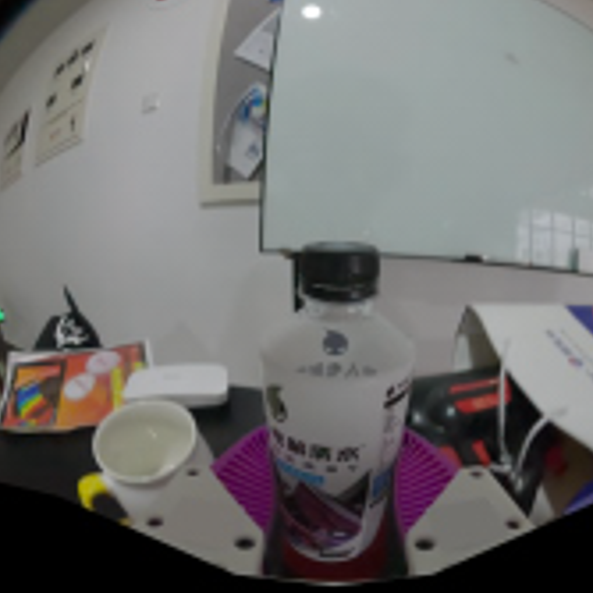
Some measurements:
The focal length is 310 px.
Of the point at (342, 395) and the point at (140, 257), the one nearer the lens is the point at (342, 395).
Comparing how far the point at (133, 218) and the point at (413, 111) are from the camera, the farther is the point at (133, 218).
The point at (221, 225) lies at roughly 107.6 centimetres from the camera.
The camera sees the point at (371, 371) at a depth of 8.8 centimetres.
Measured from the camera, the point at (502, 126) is 45.7 centimetres away.
